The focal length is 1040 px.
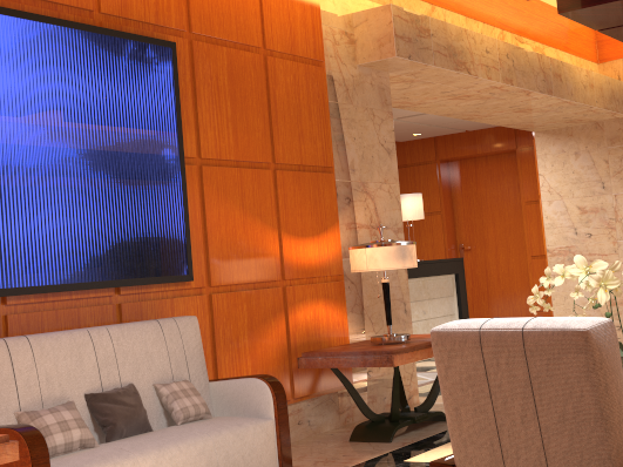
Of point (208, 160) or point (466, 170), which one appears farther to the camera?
point (466, 170)

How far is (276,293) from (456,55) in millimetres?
3179

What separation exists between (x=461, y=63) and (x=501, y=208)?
7173 millimetres

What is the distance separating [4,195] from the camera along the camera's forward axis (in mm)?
5065

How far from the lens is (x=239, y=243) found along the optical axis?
671cm

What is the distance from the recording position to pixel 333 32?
8011 millimetres

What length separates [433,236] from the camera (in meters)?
16.2

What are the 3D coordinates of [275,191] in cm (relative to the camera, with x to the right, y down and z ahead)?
(-25, -29, 712)

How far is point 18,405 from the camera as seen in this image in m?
4.72

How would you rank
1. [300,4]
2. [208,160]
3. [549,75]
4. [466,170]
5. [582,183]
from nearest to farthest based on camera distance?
[208,160], [300,4], [549,75], [582,183], [466,170]

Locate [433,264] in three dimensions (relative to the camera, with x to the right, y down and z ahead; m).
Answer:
(1.44, 0.36, 12.36)

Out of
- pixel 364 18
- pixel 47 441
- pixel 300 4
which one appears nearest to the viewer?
pixel 47 441

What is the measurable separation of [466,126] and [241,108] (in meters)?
7.91

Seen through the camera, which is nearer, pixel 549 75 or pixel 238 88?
pixel 238 88

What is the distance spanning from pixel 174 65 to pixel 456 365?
3.85 meters

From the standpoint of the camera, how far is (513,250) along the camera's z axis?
52.2ft

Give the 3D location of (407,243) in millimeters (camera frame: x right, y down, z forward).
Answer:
(633, 63, 6897)

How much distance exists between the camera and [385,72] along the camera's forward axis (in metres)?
8.65

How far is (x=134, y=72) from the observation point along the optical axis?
5927 millimetres

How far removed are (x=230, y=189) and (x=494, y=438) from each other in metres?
4.10

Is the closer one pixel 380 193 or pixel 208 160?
pixel 208 160

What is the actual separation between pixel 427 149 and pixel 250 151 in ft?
31.7

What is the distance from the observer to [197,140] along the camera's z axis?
6470 mm
